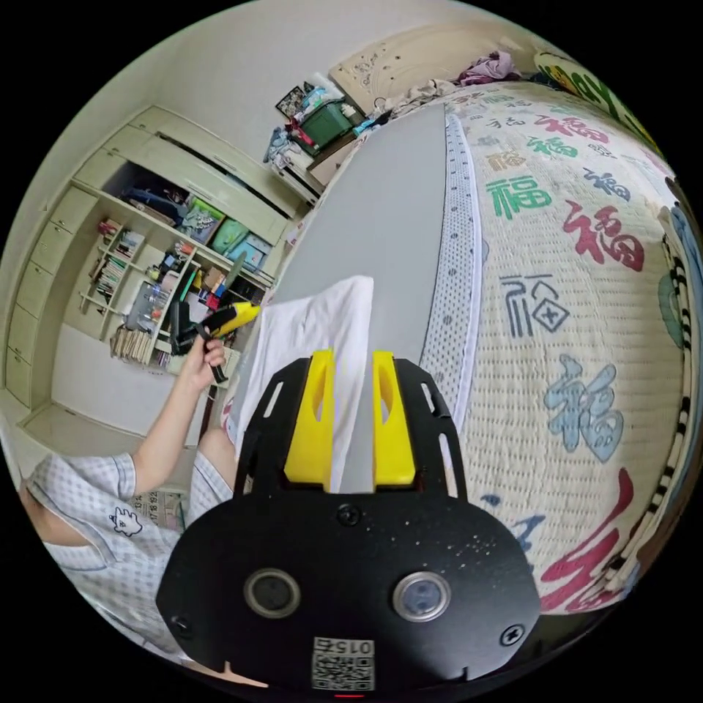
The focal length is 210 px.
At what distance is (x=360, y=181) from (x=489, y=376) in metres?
0.67

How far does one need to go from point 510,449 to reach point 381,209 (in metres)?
0.46

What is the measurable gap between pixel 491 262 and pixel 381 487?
264 mm

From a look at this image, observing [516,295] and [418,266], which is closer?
[516,295]

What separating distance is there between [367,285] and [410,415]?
24.0cm

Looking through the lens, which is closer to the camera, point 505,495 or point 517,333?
point 505,495

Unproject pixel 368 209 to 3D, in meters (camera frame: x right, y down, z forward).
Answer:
(0.033, -0.335, 0.393)

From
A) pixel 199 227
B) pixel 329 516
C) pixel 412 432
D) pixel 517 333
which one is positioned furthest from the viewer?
pixel 199 227

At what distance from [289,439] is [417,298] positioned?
0.745 feet

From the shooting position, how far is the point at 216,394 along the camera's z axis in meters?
2.35

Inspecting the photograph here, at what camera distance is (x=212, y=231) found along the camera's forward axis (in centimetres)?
162.2

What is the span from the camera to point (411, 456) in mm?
65

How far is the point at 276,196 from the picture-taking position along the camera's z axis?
2016 mm

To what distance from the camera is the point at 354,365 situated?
0.26 meters

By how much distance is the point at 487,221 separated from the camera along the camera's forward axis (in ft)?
0.71

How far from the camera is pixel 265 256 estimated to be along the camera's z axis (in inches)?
85.67

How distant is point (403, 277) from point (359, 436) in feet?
0.70

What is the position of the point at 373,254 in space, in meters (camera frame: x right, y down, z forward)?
(0.032, -0.178, 0.325)

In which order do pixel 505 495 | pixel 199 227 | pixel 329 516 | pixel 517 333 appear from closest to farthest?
pixel 329 516
pixel 505 495
pixel 517 333
pixel 199 227

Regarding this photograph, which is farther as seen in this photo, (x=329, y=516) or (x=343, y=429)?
(x=343, y=429)

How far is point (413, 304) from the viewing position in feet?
0.80

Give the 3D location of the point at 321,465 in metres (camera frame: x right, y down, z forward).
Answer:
(-0.011, 0.035, 0.063)

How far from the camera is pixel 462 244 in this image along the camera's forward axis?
22.6 centimetres
